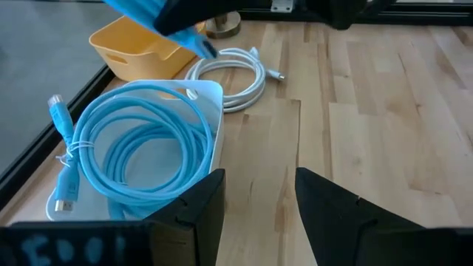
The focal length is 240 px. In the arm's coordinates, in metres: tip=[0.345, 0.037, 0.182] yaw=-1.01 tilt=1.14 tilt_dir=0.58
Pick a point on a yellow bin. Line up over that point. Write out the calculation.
Yellow bin: pixel (142, 56)
Spot straight below the gripper: below the picture
Error right in the picture ≈ -0.167 m
Error up in the picture ≈ 0.293 m
Picture right, in the arm's axes = (cos(yaw), sin(yaw)) = (cos(-1.01), sin(-1.01)) = (0.532, -0.847)
Picture up, in the arm's axes = (-sin(yaw), cos(yaw)) = (0.847, 0.532)
Move = error right * picture right + error up * picture up = -0.167 * (0.532, -0.847) + 0.293 * (0.847, 0.532) = (0.159, 0.297) m
New position = tip + move = (0.345, 0.037) + (0.159, 0.297) = (0.504, 0.334) m
Length of the move = sqrt(0.159^2 + 0.297^2) = 0.337 m
Lined up to begin with (within 0.02 m)? 0.337 >= 0.02, so no
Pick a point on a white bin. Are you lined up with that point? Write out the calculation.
White bin: pixel (155, 161)
Spot straight below the gripper: below the picture
Error right in the picture ≈ -0.134 m
Error up in the picture ≈ 0.147 m
Picture right, in the arm's axes = (cos(yaw), sin(yaw)) = (cos(-1.01), sin(-1.01)) = (0.532, -0.847)
Picture up, in the arm's axes = (-sin(yaw), cos(yaw)) = (0.847, 0.532)
Move = error right * picture right + error up * picture up = -0.134 * (0.532, -0.847) + 0.147 * (0.847, 0.532) = (0.053, 0.192) m
New position = tip + move = (0.345, 0.037) + (0.053, 0.192) = (0.398, 0.229) m
Length of the move = sqrt(0.053^2 + 0.192^2) = 0.199 m
Lined up (within 0.02 m)? 0.199 >= 0.02, so no
